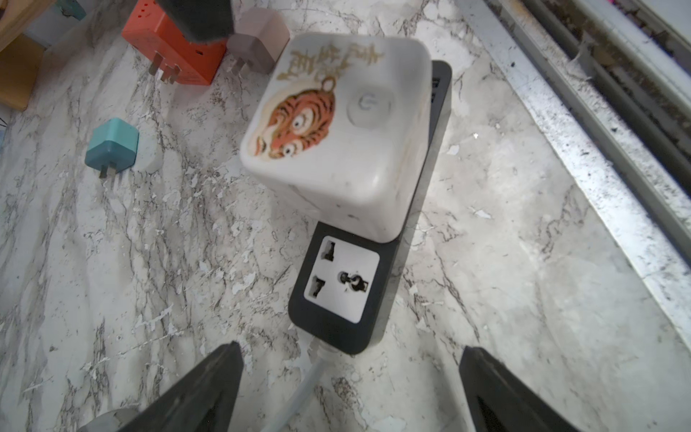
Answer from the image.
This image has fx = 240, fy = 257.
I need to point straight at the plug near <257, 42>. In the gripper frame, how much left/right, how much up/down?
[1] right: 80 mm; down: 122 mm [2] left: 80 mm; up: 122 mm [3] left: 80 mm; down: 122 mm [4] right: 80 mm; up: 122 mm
[2] left: 80 mm; up: 122 mm

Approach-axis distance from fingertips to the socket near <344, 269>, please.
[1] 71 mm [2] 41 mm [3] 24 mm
[2] 41 mm

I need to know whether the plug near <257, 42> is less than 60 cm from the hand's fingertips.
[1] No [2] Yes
[2] Yes

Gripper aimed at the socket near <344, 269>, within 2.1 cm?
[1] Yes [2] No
[1] Yes

